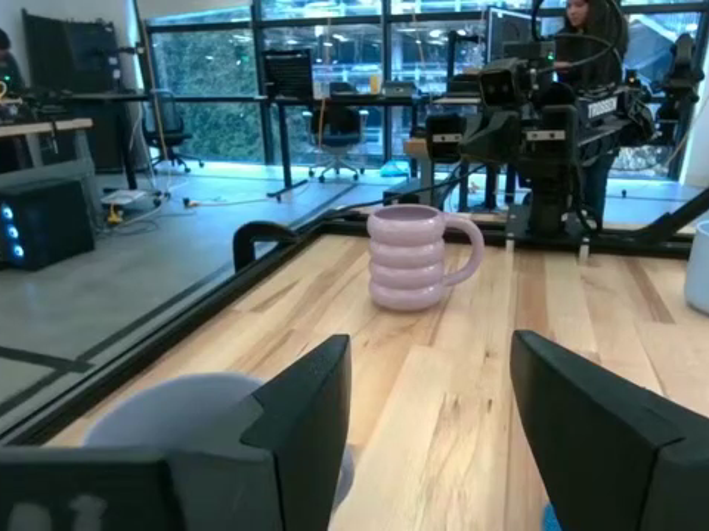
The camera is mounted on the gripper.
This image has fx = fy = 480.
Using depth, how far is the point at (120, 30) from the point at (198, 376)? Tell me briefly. About 4.39 meters.
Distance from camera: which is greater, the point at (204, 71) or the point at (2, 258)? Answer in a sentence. The farther one is the point at (204, 71).
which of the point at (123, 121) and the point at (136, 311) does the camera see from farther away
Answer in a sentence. My answer is the point at (123, 121).
